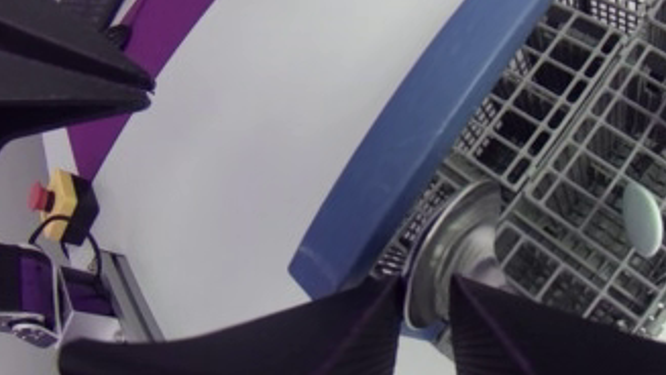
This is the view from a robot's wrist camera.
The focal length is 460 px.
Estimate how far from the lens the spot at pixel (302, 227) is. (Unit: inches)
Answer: Estimated at 15.0in.
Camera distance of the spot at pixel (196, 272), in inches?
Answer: Close to 17.1in.
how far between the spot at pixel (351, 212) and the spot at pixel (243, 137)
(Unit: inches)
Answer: Looks like 14.4in.
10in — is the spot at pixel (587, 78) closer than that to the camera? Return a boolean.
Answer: true
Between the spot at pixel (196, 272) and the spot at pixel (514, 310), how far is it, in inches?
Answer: It's about 15.9in.
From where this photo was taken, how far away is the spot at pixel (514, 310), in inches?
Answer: Roughly 2.9in from the viewpoint.
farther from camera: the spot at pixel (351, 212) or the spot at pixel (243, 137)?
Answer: The spot at pixel (243, 137) is the farther one.
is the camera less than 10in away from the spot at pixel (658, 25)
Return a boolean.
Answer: true
